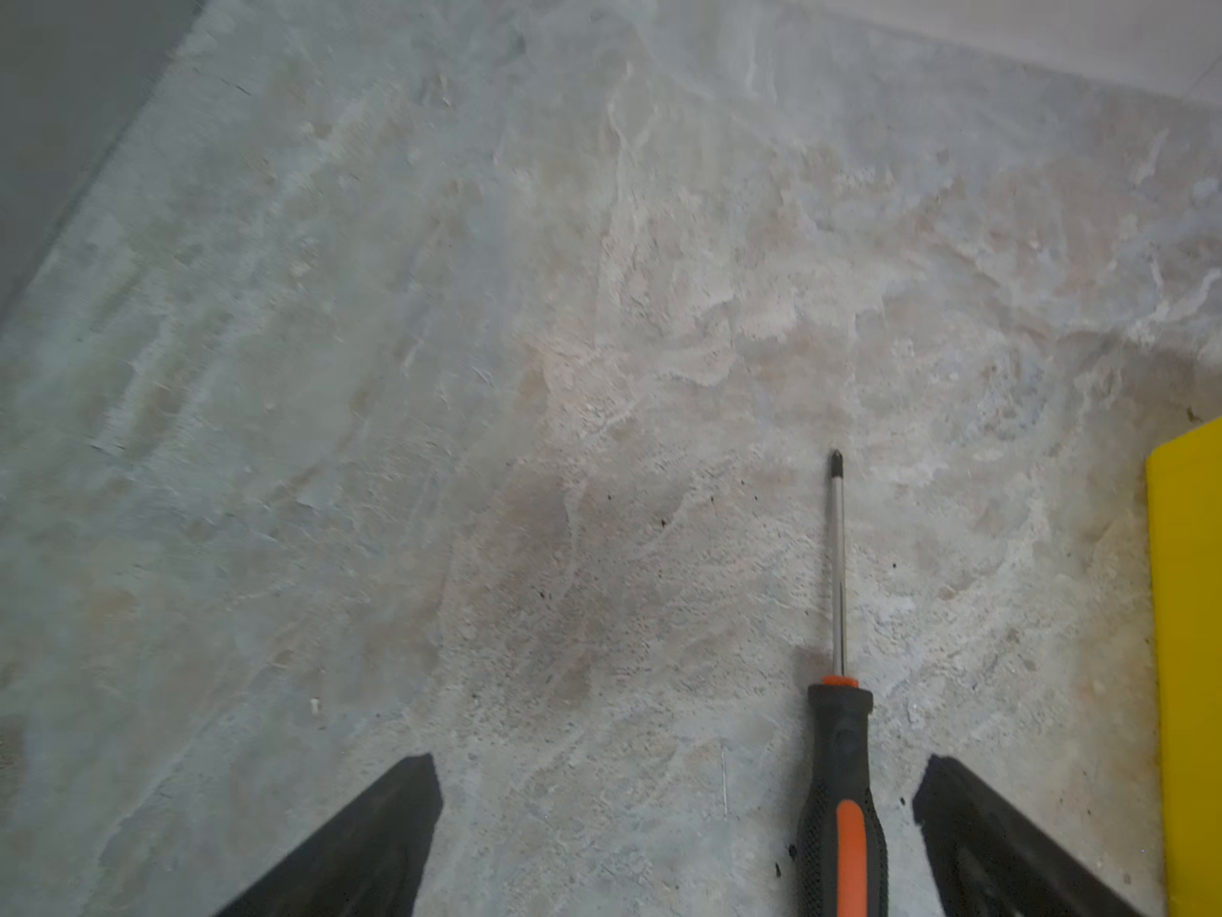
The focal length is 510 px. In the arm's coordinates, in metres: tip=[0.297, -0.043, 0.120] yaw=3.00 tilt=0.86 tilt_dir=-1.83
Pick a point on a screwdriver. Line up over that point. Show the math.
Screwdriver: at (842, 842)
Going straight down, the gripper lands at: (640, 735)
Error right in the image ≈ 0.067 m
Error up in the image ≈ -0.030 m
Image right, in the arm's axes = (cos(yaw), sin(yaw)) = (cos(3.00), sin(3.00)) = (-0.990, 0.141)
Image up, in the arm's axes = (-sin(yaw), cos(yaw)) = (-0.141, -0.990)
Move = error right × image right + error up × image up = 0.067 × (-0.990, 0.141) + (-0.030) × (-0.141, -0.990) = (-0.062, 0.039) m
Target = tip + move = (0.297, -0.043) + (-0.062, 0.039) = (0.235, -0.004) m
Length of the move = √((-0.062)² + 0.039²) = 0.073 m
Already lined up (within 0.02 m)? 0.073 ≥ 0.02, so no
